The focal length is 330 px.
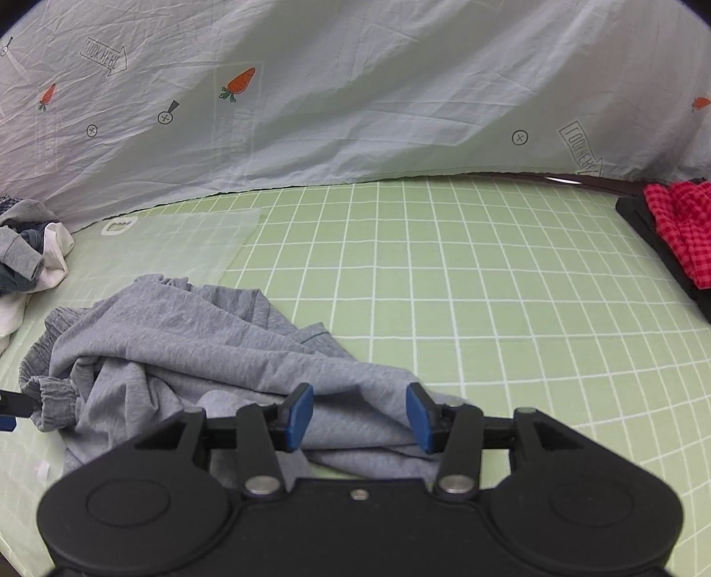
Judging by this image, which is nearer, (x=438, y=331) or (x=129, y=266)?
(x=438, y=331)

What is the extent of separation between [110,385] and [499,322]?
35.3 cm

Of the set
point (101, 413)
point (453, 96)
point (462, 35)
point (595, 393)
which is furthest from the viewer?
point (453, 96)

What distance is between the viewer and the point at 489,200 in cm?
45.6

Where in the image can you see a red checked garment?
(680,222)

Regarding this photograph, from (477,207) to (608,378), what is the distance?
0.967 ft

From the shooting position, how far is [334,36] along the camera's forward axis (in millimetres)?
353

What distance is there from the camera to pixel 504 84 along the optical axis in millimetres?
363

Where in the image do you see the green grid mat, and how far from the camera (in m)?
(445,289), 0.339 m

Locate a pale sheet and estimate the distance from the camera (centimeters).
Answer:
[356, 89], 41.3 centimeters

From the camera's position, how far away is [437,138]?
1.444 ft

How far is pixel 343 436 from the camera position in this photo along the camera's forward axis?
0.214 metres

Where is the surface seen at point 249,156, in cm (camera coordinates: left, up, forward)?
(19.4, 26.1, 50.3)

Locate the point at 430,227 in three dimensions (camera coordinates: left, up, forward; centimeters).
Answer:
(-8.7, 10.5, 41.3)

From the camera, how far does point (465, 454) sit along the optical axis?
67mm

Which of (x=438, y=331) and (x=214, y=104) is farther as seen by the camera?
(x=214, y=104)

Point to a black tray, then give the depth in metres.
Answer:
(640, 213), 0.378 metres

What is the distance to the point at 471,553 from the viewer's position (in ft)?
0.127

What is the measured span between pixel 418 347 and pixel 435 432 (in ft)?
0.669

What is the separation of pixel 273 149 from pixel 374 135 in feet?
0.561

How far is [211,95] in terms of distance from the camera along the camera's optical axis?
0.417 meters
